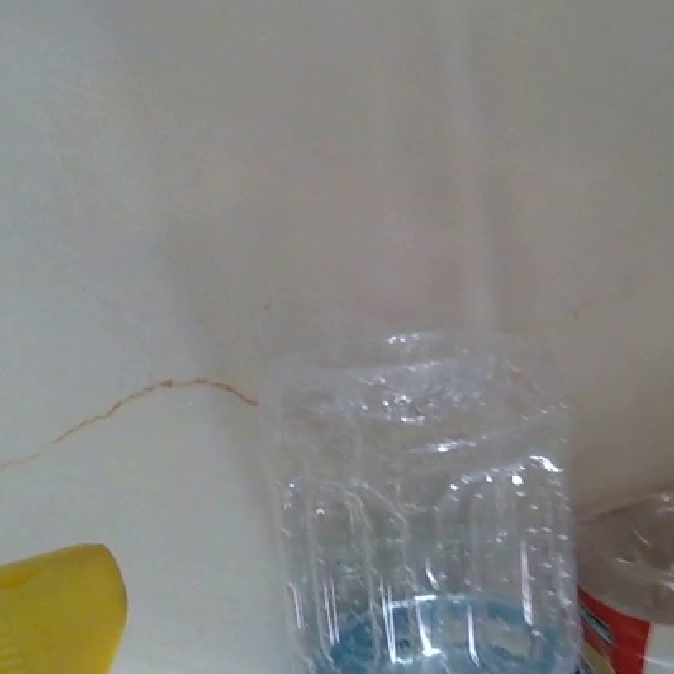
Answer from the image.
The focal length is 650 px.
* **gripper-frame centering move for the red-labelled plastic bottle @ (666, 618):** 4.9 cm right and 4.1 cm down
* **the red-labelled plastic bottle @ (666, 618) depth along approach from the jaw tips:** 2.8 cm
